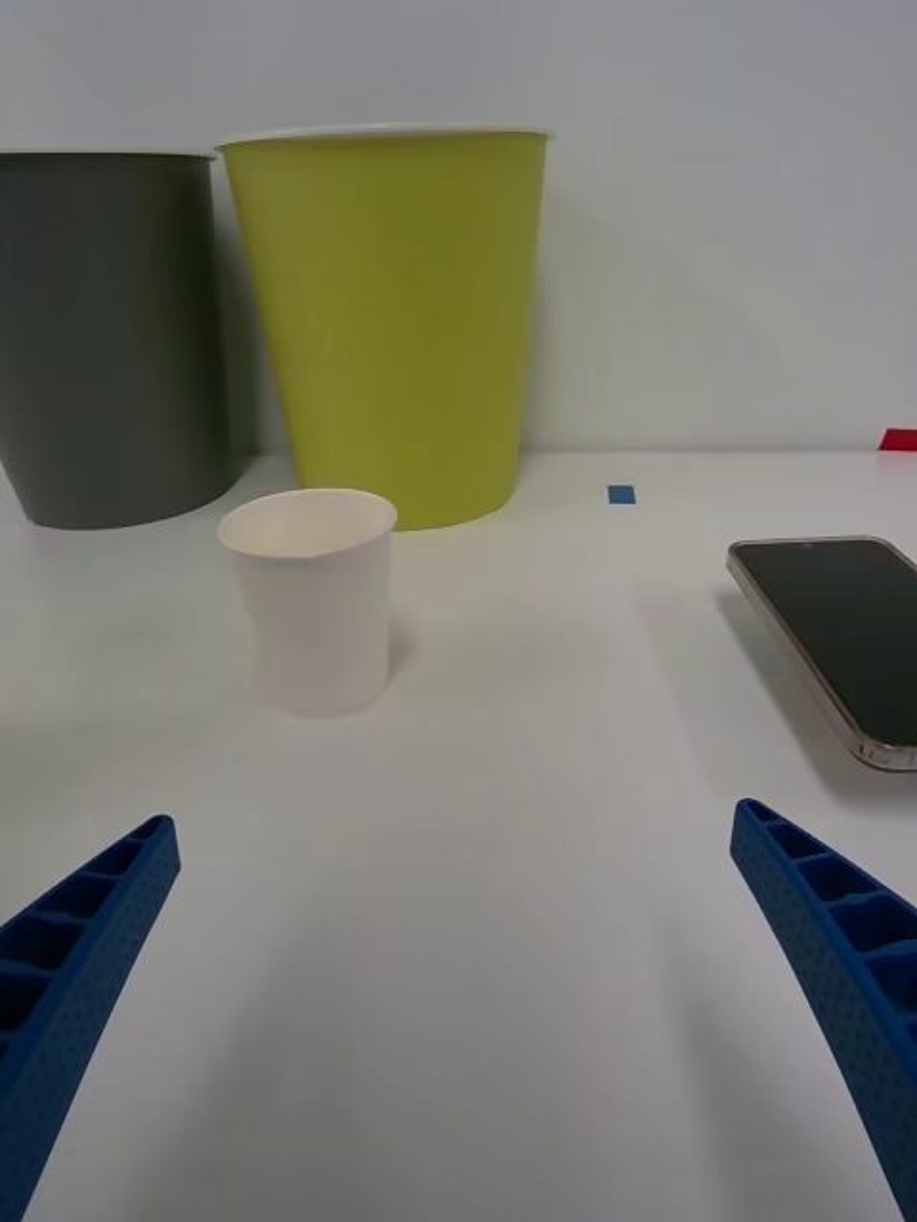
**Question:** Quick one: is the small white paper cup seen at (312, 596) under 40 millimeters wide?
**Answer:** No.

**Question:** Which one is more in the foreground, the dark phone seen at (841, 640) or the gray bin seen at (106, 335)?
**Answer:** dark phone

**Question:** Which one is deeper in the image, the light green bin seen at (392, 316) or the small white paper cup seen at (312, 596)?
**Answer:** light green bin

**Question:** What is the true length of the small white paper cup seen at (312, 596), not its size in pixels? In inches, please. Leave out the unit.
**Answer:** 3.9

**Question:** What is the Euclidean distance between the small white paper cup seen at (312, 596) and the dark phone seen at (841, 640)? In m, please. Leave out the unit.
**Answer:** 0.208

